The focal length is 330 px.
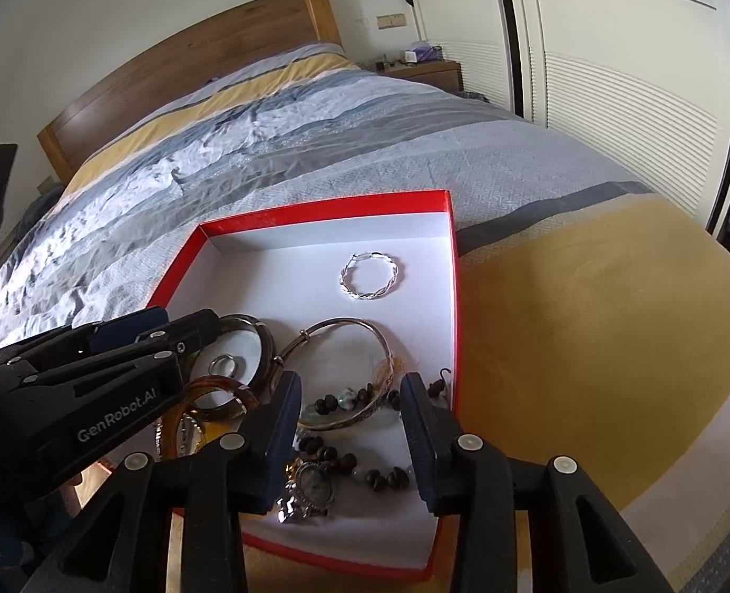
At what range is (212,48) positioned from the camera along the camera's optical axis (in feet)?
3.766

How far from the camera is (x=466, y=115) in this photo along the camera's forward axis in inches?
15.00

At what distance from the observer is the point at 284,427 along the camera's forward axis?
8.6cm

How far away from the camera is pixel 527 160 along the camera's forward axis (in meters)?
0.271

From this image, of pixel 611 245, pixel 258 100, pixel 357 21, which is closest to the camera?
pixel 611 245

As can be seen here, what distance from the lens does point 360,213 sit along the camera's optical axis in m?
0.216

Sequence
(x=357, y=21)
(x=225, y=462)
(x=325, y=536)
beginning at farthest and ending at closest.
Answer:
(x=357, y=21)
(x=325, y=536)
(x=225, y=462)

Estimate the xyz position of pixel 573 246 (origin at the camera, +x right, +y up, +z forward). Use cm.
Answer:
(14.0, 3.3, 18.3)

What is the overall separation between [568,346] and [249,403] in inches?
6.60

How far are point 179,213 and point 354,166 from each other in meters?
0.237

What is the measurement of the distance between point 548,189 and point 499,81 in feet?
4.182

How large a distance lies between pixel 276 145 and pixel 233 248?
289 millimetres

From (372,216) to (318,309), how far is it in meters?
0.072

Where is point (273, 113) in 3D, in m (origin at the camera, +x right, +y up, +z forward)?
(-0.225, 0.463, 0.701)

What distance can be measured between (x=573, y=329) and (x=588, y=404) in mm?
42

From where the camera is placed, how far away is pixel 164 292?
20.9 cm

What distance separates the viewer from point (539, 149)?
28.5 centimetres

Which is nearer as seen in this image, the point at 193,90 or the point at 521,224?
the point at 521,224

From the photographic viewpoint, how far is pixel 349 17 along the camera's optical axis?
4.230 feet

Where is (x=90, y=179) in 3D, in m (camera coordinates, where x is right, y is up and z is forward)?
(-1.205, 0.523, 0.981)

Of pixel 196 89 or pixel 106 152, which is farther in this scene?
pixel 196 89

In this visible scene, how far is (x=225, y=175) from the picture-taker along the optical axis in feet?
1.365

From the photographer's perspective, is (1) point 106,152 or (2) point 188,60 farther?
(2) point 188,60
